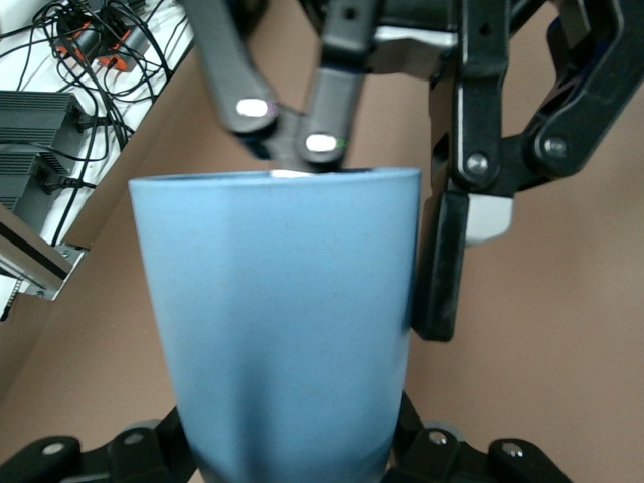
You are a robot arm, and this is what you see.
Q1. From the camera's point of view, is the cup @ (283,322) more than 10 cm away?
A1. No.

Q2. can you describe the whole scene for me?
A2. a light blue cup fills the middle of the view, with black and grey gripper linkages at its rim and more black gripper parts along the bottom edge. behind it is a plain brown surface. in the top left corner there's a tangle of black cables, a dark ribbed box and a bit of metal framing against a white background.

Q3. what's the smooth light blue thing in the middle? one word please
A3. cup

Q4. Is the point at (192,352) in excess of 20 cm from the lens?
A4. No.

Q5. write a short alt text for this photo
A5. a robot gripper with black and grey linkages reaches the rim of a light blue cup above a brown surface.

